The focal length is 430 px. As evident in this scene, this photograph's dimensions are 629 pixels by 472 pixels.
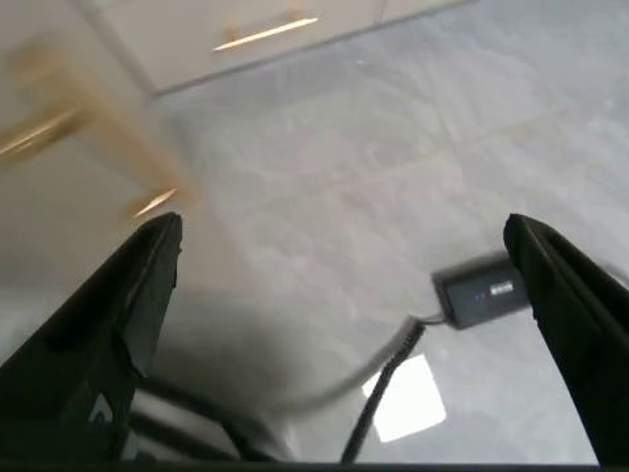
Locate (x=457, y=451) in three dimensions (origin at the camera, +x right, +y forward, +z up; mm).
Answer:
(255, 753, -383)

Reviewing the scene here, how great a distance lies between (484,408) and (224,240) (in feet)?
1.842

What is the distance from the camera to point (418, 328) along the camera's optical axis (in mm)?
780

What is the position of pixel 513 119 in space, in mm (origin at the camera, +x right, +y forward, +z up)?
(397, 849, 232)

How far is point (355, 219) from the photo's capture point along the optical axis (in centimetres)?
81.2

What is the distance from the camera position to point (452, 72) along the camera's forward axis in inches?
34.66

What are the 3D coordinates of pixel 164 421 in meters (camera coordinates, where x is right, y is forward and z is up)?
(-0.268, 0.760, -0.333)

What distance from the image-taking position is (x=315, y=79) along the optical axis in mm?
870

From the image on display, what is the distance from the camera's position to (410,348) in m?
0.775

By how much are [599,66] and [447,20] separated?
0.322 metres

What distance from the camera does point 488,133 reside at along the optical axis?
2.774ft

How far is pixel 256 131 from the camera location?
2.768ft

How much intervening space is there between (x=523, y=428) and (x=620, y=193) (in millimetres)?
477

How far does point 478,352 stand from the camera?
0.773m

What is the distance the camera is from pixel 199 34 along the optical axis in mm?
627

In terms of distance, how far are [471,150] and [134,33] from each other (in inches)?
24.45

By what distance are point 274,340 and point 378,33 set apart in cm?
65.8

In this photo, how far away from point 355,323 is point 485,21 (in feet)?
2.281
